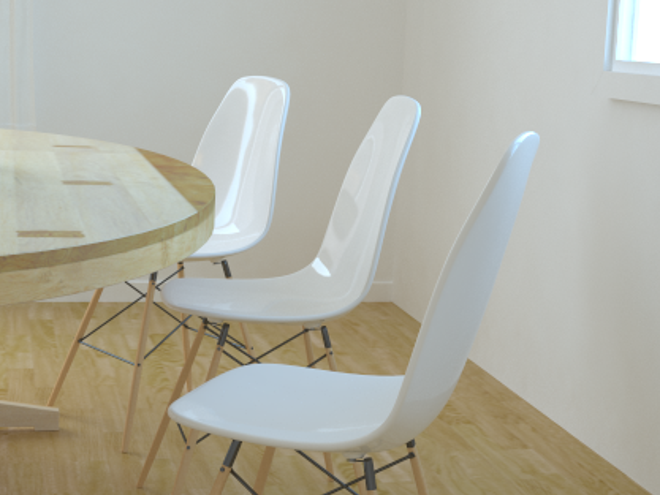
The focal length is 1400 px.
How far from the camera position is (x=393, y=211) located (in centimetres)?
539

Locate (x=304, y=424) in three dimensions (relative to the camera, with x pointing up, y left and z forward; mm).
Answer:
(-264, 37, 2087)

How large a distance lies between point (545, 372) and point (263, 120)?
3.45 feet

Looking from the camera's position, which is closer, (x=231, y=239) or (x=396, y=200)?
(x=231, y=239)

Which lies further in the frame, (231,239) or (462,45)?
(462,45)

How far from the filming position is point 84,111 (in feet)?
16.6

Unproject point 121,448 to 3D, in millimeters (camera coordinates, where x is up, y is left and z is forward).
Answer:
(-488, 507, 3418)

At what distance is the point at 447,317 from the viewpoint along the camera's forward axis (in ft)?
6.16

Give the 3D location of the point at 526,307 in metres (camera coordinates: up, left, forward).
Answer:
(-0.17, -0.57, 4.04)

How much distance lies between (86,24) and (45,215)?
2992 mm

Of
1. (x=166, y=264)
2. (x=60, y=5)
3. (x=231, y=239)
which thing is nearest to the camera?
(x=166, y=264)

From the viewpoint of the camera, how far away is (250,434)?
1.93 metres

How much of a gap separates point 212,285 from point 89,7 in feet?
7.39

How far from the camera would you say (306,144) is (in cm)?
527

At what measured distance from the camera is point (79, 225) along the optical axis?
2072mm

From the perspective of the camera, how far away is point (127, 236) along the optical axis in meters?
2.00

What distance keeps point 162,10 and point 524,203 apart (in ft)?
5.61

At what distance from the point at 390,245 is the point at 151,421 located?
193 centimetres

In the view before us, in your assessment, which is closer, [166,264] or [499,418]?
[166,264]

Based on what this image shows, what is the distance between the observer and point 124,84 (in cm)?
508

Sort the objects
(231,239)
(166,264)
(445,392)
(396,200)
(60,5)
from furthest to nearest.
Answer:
1. (396,200)
2. (60,5)
3. (231,239)
4. (166,264)
5. (445,392)

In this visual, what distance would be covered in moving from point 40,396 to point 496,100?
5.33 ft

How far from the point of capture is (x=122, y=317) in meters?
4.93
